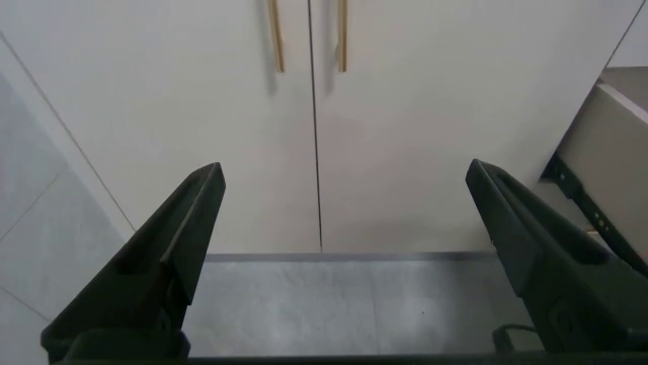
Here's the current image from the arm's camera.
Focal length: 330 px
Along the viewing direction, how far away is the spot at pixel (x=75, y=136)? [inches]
20.4 inches
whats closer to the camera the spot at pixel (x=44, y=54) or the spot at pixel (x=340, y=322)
The spot at pixel (x=44, y=54)
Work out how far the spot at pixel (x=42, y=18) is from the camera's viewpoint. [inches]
15.9 inches
